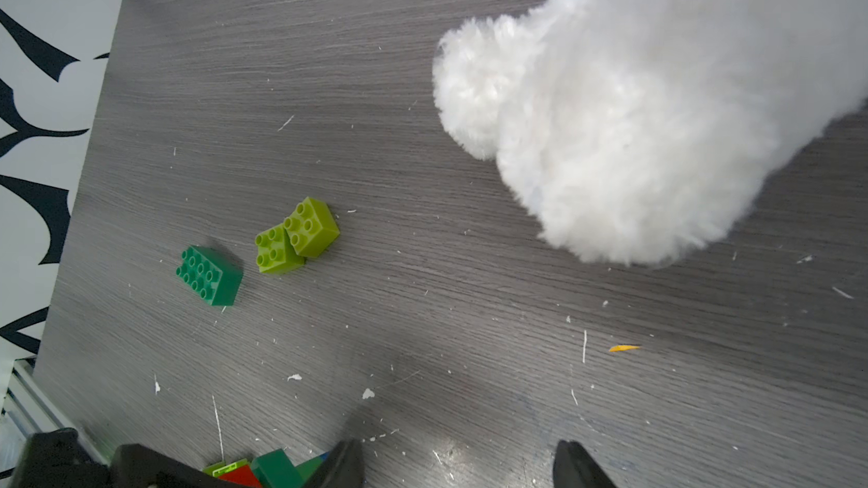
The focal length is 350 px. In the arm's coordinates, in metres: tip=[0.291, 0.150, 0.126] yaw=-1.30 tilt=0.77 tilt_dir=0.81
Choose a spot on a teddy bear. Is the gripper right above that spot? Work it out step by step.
Teddy bear: at (657, 107)
Where the gripper would land: (558, 390)
Gap right in the picture ~ 0.051 m
Gap up in the picture ~ 0.070 m
Picture right, in the arm's axes = (cos(yaw), sin(yaw)) = (cos(-1.30), sin(-1.30)) = (0.267, -0.964)
Picture up, in the arm's axes = (-sin(yaw), cos(yaw)) = (0.964, 0.267)
Move = gap right * picture right + gap up * picture up = 0.051 * (0.267, -0.964) + 0.070 * (0.964, 0.267) = (0.081, -0.030) m
New position = tip + move = (0.291, 0.150) + (0.081, -0.030) = (0.372, 0.120) m
Distance to move = sqrt(0.081**2 + (-0.030)**2) = 0.086 m
Lined up (within 0.02 m)? 0.086 >= 0.02, so no
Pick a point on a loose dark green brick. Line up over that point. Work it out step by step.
Loose dark green brick: at (208, 274)
Where the gripper would land: (558, 390)
Gap right in the picture ~ -0.307 m
Gap up in the picture ~ 0.075 m
Picture right, in the arm's axes = (cos(yaw), sin(yaw)) = (cos(-1.30), sin(-1.30)) = (0.267, -0.964)
Picture up, in the arm's axes = (-sin(yaw), cos(yaw)) = (0.964, 0.267)
Move = gap right * picture right + gap up * picture up = -0.307 * (0.267, -0.964) + 0.075 * (0.964, 0.267) = (-0.010, 0.316) m
New position = tip + move = (0.291, 0.150) + (-0.010, 0.316) = (0.281, 0.466) m
Distance to move = sqrt((-0.010)**2 + 0.316**2) = 0.316 m
Already lined up (within 0.02 m)? 0.316 >= 0.02, so no
